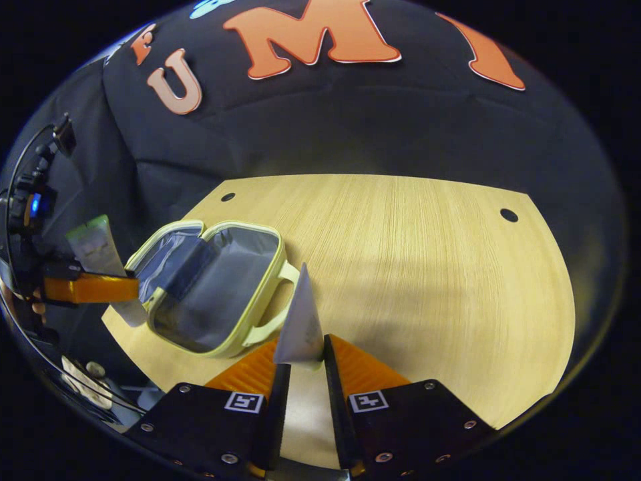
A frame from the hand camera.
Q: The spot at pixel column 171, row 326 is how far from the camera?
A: 32.4 centimetres
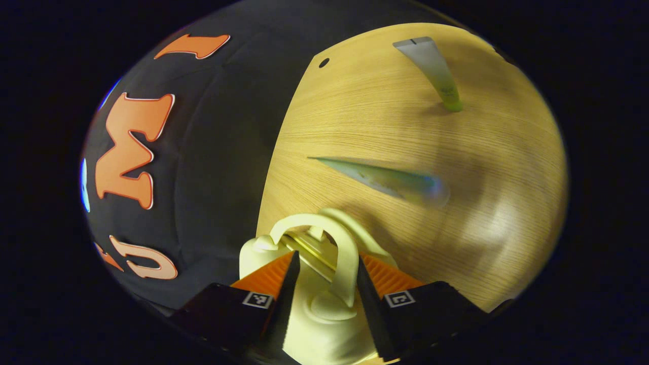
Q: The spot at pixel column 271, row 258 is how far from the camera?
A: 18.2 centimetres
